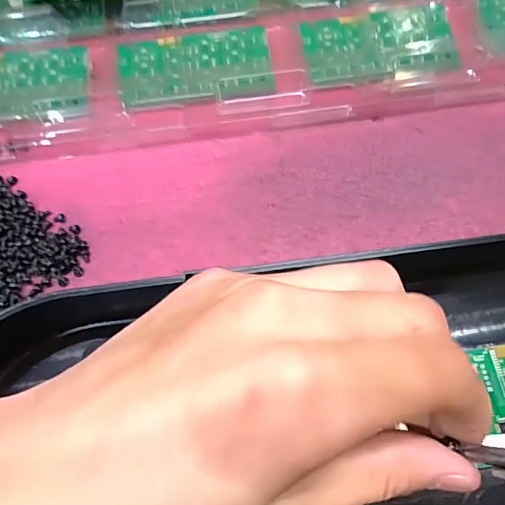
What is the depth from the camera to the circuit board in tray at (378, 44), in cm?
29.7
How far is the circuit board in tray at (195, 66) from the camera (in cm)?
29.3
